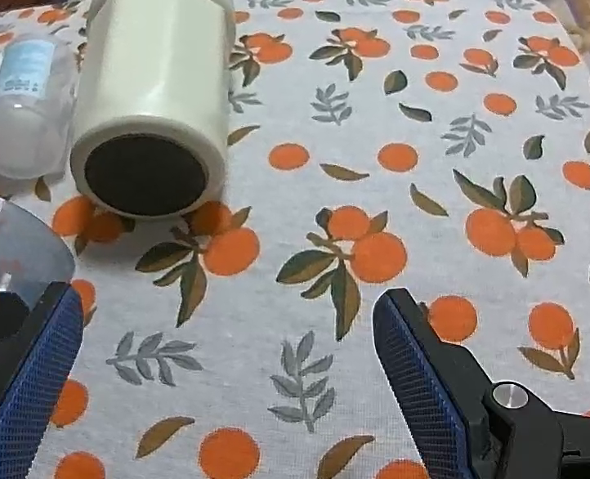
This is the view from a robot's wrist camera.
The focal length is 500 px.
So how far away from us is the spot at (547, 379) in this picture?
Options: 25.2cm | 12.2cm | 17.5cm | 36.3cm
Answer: 17.5cm
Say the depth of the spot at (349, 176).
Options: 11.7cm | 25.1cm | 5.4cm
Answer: 25.1cm
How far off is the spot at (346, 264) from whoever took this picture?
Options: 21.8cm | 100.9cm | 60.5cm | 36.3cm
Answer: 21.8cm
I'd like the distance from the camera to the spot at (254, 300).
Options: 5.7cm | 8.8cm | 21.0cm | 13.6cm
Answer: 21.0cm
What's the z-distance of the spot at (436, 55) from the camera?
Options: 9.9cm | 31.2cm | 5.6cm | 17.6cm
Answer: 31.2cm
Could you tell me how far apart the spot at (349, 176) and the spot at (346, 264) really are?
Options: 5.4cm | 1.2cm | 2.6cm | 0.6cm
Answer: 5.4cm
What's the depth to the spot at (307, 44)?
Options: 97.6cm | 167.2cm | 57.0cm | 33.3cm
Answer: 33.3cm
